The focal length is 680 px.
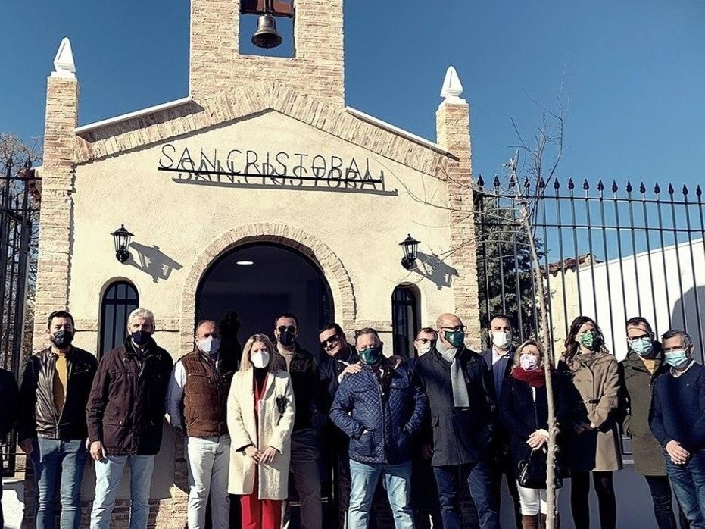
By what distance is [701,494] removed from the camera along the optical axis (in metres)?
5.40

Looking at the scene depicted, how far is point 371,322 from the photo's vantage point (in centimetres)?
788

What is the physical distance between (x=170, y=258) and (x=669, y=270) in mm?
8936

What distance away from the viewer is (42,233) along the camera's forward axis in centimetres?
716

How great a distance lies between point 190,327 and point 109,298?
1.02 metres

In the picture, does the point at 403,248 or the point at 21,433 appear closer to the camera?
the point at 21,433

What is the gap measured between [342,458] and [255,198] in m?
3.09

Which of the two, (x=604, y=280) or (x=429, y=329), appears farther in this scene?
(x=604, y=280)

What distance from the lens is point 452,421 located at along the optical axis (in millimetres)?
5721

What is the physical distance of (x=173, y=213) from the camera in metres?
7.60

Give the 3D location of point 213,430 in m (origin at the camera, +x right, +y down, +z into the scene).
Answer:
(-1.17, 1.39, 5.70)

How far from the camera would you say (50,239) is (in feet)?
23.6

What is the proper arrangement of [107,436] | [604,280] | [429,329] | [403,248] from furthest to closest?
[604,280]
[403,248]
[429,329]
[107,436]

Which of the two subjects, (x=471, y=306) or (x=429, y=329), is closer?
(x=429, y=329)

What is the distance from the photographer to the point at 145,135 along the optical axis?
25.4 feet

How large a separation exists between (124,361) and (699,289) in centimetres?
946

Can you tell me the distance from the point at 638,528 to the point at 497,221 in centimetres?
458

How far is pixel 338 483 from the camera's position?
7.11 m

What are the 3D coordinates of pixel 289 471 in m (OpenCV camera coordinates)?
(-0.57, 1.88, 6.20)

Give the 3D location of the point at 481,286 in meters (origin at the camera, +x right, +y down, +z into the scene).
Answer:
(2.65, 0.44, 14.24)

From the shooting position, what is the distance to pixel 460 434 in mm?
5701

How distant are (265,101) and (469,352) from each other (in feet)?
13.1

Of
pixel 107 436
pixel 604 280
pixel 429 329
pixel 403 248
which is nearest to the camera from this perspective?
pixel 107 436
